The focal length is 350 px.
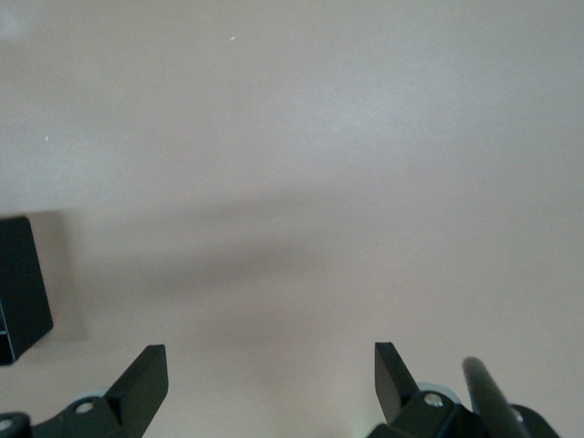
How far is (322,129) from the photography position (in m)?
0.580

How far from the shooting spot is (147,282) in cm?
64.9

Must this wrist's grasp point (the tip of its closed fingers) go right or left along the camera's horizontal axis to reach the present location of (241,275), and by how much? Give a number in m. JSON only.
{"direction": "left", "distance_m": 0.084}

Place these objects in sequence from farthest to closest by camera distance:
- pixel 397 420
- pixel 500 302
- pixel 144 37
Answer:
pixel 500 302 > pixel 144 37 > pixel 397 420

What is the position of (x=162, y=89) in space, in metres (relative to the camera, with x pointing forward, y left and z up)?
(0.583, 0.218, 0.217)

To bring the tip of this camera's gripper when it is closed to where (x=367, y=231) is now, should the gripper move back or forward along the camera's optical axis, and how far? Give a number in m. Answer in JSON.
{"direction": "forward", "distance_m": 0.444}

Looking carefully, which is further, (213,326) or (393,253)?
(213,326)

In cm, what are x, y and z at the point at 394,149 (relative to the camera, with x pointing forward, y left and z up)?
(57.9, -16.5, 11.7)

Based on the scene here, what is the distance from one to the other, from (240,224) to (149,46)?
0.327 m

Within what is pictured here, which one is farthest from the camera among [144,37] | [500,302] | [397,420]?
[500,302]

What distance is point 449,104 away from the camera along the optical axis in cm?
56.1

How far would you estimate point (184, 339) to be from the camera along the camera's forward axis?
2.185 feet

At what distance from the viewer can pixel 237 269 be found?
63.4cm

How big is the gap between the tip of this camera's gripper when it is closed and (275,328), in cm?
50.7

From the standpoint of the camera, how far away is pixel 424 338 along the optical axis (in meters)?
0.637

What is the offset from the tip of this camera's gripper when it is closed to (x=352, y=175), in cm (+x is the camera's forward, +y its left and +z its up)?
(42.7, -10.8, 13.5)

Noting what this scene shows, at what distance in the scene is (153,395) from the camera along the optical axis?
0.136m

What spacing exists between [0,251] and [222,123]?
0.410 meters

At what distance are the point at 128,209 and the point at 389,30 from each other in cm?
52.8

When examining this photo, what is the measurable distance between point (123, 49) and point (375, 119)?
0.428 metres

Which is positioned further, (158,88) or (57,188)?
(57,188)

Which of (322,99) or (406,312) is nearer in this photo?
(322,99)

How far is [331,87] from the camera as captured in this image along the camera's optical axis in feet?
1.860

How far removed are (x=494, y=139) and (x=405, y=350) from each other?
39.7cm

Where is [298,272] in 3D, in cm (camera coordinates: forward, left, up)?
(62.8, -0.8, -9.2)

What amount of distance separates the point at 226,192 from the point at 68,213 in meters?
0.294

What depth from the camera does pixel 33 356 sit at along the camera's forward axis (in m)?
0.690
